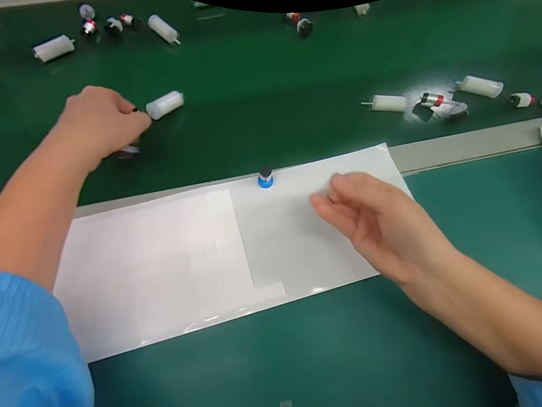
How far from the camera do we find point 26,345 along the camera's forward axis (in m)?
0.176

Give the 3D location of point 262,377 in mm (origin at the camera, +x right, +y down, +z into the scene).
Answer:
(-10, 203, 319)

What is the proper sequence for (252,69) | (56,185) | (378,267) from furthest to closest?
(252,69) > (378,267) > (56,185)

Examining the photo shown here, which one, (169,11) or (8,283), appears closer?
(8,283)

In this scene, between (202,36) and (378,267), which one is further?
(202,36)

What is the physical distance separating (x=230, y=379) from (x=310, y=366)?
94 millimetres

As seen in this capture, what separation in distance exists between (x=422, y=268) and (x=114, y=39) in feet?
1.808

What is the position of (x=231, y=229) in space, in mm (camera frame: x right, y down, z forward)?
(-45, 30, 312)

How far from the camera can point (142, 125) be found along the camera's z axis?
29.5 cm

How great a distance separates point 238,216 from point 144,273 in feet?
0.383

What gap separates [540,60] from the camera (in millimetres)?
857

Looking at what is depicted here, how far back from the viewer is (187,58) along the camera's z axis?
1.615 ft

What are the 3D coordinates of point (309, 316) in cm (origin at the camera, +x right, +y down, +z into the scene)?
(4.8, 14.3, 34.4)

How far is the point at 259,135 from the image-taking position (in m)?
0.570

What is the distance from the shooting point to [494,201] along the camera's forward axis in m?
0.345

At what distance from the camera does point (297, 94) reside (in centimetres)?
55.0

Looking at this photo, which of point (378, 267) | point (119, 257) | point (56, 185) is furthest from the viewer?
point (119, 257)

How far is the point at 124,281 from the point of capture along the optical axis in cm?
28.2

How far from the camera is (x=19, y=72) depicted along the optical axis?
0.578 m

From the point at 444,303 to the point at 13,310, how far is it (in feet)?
1.008

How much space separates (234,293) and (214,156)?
1.093 feet

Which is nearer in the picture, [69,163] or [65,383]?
[65,383]

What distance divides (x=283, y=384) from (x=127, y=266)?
8.75 inches
